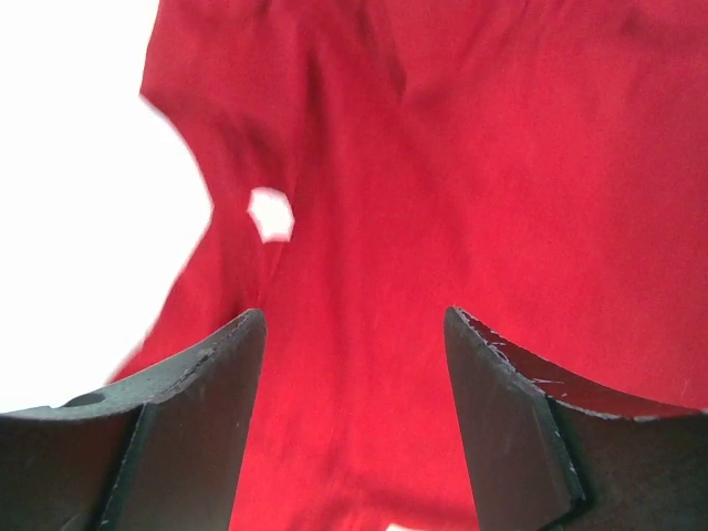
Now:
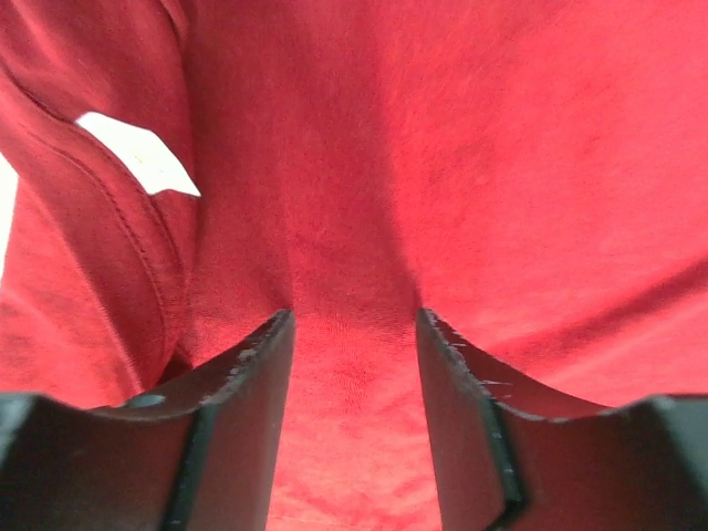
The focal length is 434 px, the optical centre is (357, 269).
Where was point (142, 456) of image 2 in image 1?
on the gripper
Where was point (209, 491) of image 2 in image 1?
on the gripper
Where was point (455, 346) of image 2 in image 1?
on the gripper
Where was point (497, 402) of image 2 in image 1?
on the gripper
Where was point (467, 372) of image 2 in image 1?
on the gripper
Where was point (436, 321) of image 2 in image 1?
on the gripper
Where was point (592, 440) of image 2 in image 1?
on the gripper
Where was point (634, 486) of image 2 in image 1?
on the gripper
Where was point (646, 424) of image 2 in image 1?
on the gripper
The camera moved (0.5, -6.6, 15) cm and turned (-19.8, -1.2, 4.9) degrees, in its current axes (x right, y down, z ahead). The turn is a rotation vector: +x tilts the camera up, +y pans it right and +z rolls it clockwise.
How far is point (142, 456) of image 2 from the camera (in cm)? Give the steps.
Match in image 1: it moves with the camera, so can't triangulate
Depth ≈ 5.1 cm
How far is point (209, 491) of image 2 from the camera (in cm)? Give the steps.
Match in image 1: it moves with the camera, so can't triangulate
Depth ≈ 7.1 cm
